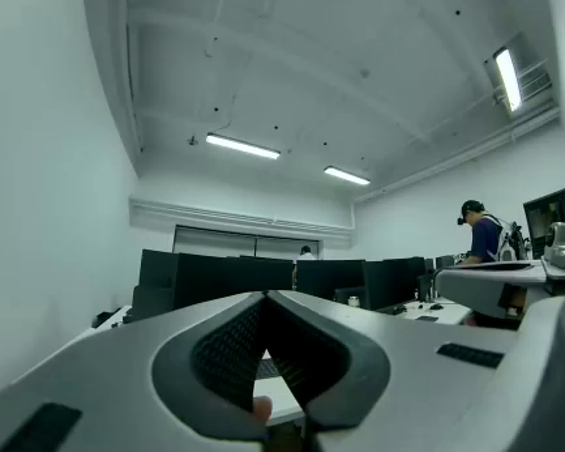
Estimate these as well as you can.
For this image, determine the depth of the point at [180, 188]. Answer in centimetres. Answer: roughly 350.6 centimetres
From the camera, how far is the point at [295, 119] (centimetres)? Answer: roughly 297.1 centimetres
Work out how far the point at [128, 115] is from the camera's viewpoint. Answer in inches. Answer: roughly 85.3 inches
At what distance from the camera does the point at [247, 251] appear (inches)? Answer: roughly 171.6 inches
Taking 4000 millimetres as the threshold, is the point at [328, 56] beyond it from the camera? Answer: no
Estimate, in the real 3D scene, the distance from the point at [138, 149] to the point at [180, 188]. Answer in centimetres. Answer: roughly 114.5 centimetres
